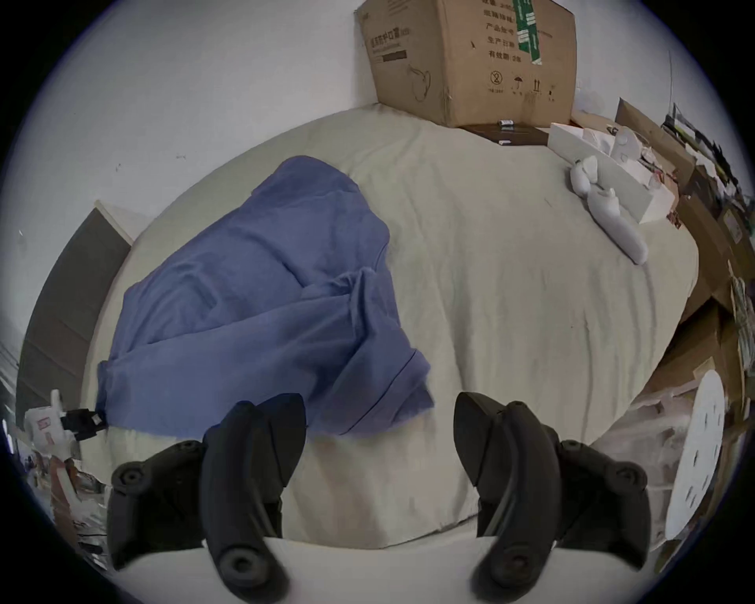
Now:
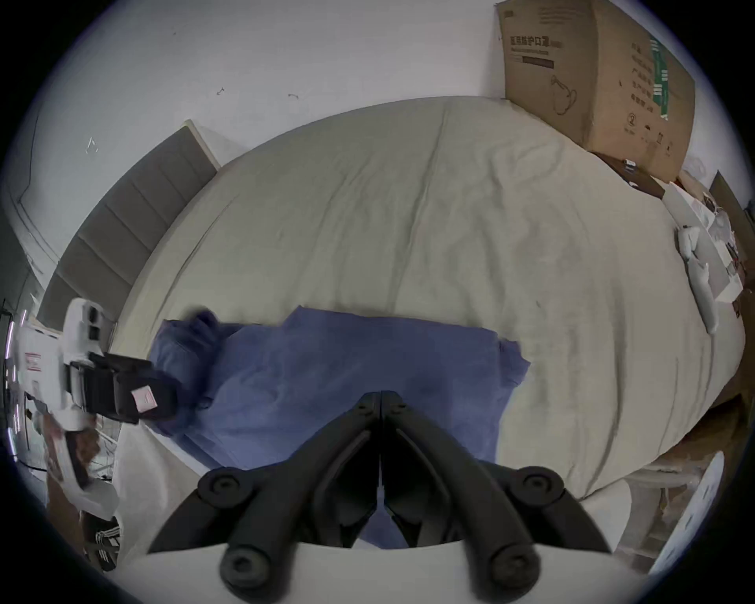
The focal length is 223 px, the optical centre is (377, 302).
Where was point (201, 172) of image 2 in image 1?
[118, 251]
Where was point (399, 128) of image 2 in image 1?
[262, 168]
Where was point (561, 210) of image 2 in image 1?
[392, 202]
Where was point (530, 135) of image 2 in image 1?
[385, 133]
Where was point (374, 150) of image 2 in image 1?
[235, 200]
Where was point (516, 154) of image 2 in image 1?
[359, 159]
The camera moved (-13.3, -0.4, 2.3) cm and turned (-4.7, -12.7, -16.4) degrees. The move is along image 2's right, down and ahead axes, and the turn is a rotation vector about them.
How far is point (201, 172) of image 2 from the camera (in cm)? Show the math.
Same point in image 1: (118, 251)
Lens distortion: too large to triangulate
Depth ≈ 79.4 cm
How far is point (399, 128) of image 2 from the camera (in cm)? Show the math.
Same point in image 1: (262, 168)
Lens distortion: too large to triangulate
Depth ≈ 44.5 cm
